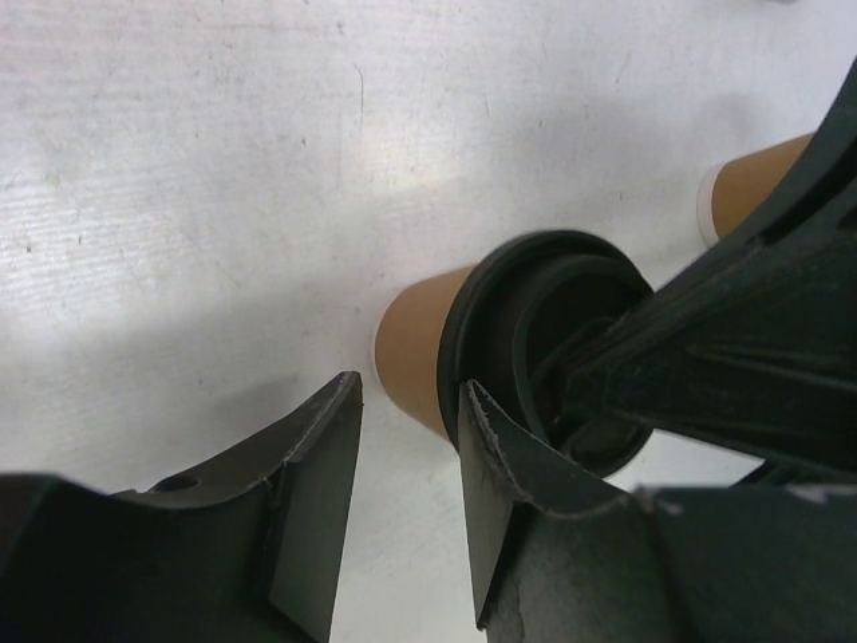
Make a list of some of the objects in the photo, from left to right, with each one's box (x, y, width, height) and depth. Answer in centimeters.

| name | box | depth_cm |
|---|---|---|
| brown paper cup | [374, 267, 100, 172] | 20.4 |
| black plastic lid | [438, 230, 213, 246] | 14.7 |

